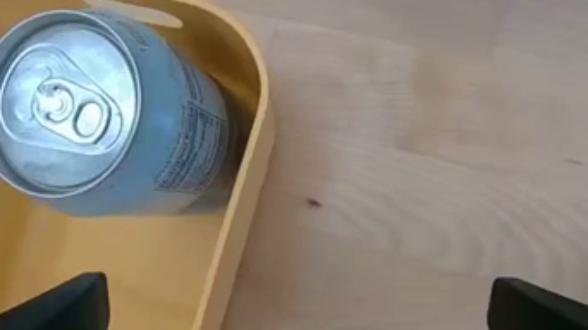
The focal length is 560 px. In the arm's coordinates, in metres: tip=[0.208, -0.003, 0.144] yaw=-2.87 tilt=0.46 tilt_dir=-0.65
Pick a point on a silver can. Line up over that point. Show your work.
Silver can: at (105, 122)
Where the gripper would land: (367, 236)
Offset right in the picture ≈ -0.062 m
Offset up in the picture ≈ 0.039 m
Picture right, in the arm's axes = (cos(yaw), sin(yaw)) = (cos(-2.87), sin(-2.87)) = (-0.963, -0.268)
Picture up, in the arm's axes = (-sin(yaw), cos(yaw)) = (0.268, -0.963)
Move = offset right * picture right + offset up * picture up = -0.062 * (-0.963, -0.268) + 0.039 * (0.268, -0.963) = (0.070, -0.021) m
Goal = tip + move = (0.208, -0.003) + (0.070, -0.021) = (0.278, -0.024) m
Distance to move = sqrt(0.070^2 + (-0.021)^2) = 0.073 m
Lined up already (within 0.02 m)? 0.073 >= 0.02, so no
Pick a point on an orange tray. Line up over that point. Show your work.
Orange tray: at (18, 246)
Where the gripper would land: (367, 236)
Offset right in the picture ≈ -0.180 m
Offset up in the picture ≈ -0.008 m
Picture right, in the arm's axes = (cos(yaw), sin(yaw)) = (cos(-2.87), sin(-2.87)) = (-0.963, -0.268)
Picture up, in the arm's axes = (-sin(yaw), cos(yaw)) = (0.268, -0.963)
Move = offset right * picture right + offset up * picture up = -0.180 * (-0.963, -0.268) + (-0.008) * (0.268, -0.963) = (0.171, 0.056) m
Goal = tip + move = (0.208, -0.003) + (0.171, 0.056) = (0.379, 0.053) m
Distance to move = sqrt(0.171^2 + 0.056^2) = 0.180 m
Lined up already (within 0.02 m)? 0.180 >= 0.02, so no
